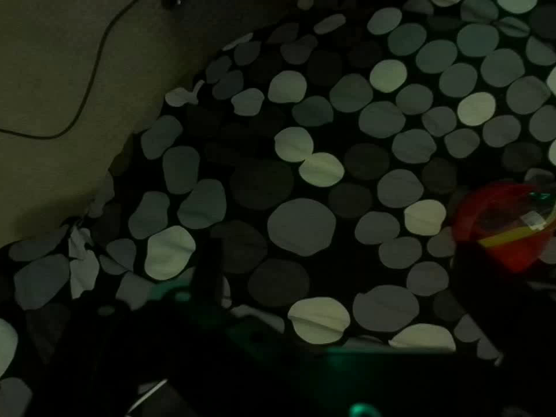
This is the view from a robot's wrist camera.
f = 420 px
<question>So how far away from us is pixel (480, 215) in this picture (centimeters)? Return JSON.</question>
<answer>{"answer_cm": 53.9}</answer>
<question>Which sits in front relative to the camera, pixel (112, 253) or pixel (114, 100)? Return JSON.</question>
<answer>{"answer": "pixel (112, 253)"}</answer>
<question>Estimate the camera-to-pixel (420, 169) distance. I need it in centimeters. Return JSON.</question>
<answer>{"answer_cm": 54.1}</answer>
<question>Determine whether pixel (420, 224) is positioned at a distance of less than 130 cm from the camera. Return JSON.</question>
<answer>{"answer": true}</answer>
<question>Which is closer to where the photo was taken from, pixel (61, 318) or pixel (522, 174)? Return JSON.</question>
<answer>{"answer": "pixel (522, 174)"}</answer>
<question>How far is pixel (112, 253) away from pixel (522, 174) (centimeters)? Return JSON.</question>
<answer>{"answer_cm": 57.0}</answer>
